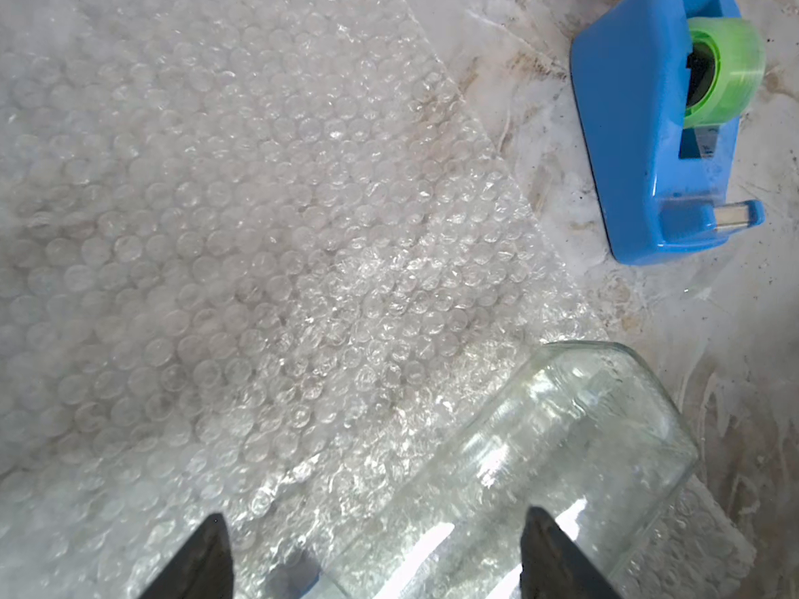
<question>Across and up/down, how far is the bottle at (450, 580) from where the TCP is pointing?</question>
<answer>right by 3.2 centimetres / down by 10.0 centimetres</answer>
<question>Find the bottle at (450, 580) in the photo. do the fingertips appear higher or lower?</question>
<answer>higher</answer>
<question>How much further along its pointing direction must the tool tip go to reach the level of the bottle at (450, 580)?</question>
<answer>about 5.1 centimetres</answer>
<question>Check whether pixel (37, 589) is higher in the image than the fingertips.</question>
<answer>no</answer>
